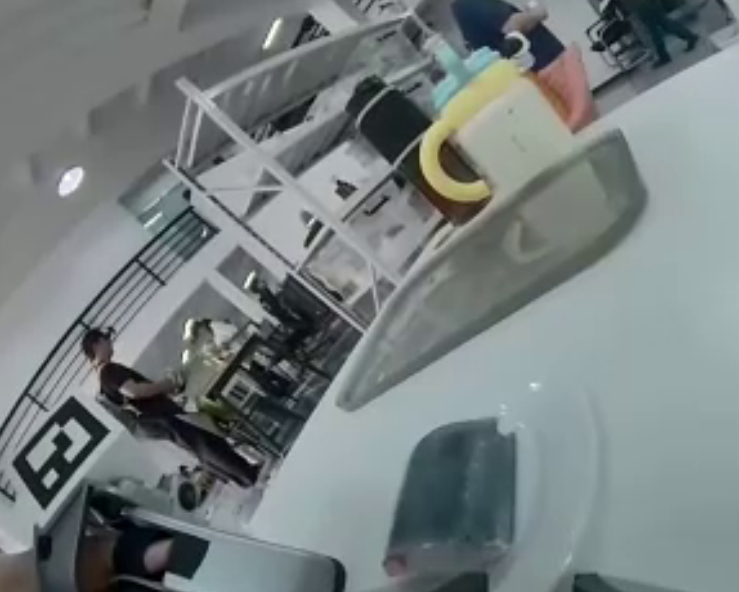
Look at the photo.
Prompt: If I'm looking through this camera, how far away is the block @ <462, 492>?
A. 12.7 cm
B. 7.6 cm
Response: A. 12.7 cm

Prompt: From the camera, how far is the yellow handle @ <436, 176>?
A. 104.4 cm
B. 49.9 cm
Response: B. 49.9 cm

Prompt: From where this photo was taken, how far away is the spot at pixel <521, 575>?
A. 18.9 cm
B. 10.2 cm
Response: B. 10.2 cm

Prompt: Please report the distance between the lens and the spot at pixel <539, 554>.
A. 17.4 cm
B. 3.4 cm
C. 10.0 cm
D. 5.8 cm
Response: C. 10.0 cm

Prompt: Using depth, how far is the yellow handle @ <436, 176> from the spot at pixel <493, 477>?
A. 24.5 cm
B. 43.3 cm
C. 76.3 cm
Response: B. 43.3 cm

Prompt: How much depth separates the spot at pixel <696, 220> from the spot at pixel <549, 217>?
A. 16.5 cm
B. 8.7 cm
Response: A. 16.5 cm

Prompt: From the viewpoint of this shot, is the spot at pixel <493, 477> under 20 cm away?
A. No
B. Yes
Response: B. Yes

